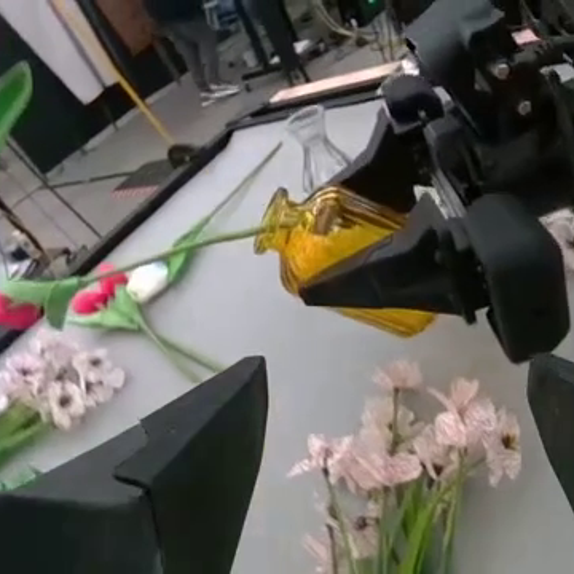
### how far do I still have to push forward to be even with the amber vase @ column 340, row 252
a) 46.2 cm
b) 7.5 cm
c) 13.7 cm
d) 25.2 cm
c

### Is the pointing axis of your fingers within 4.2 cm of the amber vase @ column 340, row 252?
a) No
b) Yes
b

